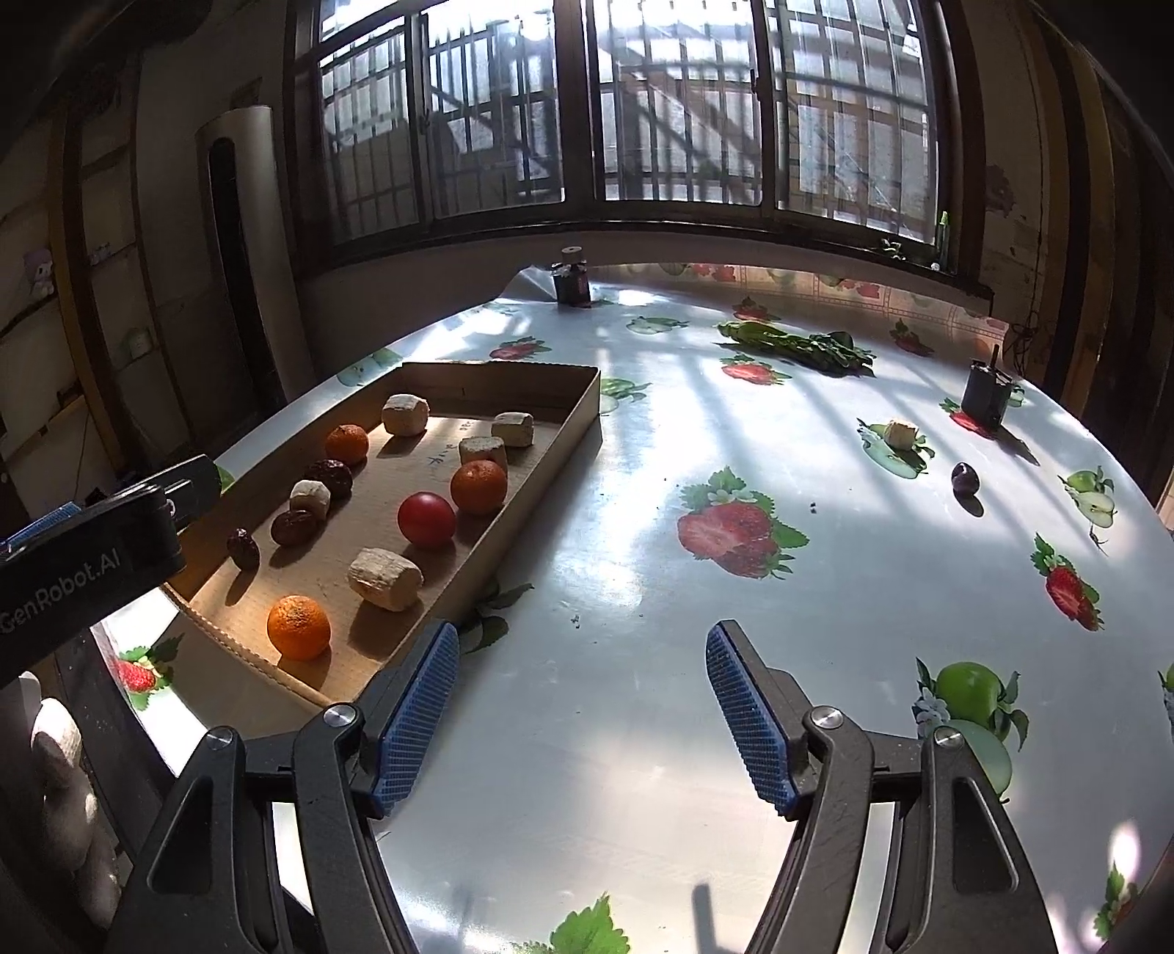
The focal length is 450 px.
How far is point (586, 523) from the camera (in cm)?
25.4
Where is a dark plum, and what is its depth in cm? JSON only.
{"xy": [964, 478], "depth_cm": 24.3}
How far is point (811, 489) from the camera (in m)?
0.266
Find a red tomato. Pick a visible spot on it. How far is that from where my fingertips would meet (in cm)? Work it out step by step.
Where the fingertips would meet: pixel (583, 630), depth ≈ 12.9 cm
Red tomato: pixel (425, 517), depth ≈ 22.3 cm
Forward = object depth - fingertip depth = 22.3 - 12.9 = 9.4 cm
Right of the fingertips ≈ -8.1 cm
Down from the fingertips ≈ -3.1 cm
Straight-line distance = √(forward² + right² + down²) = √(9.4² + (-8.1)² + (-3.1)²) = 12.8 cm
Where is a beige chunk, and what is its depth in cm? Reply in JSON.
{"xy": [900, 434], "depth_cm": 29.6}
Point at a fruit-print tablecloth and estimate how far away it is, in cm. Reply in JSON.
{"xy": [734, 535], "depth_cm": 23.8}
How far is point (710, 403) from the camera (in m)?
0.367
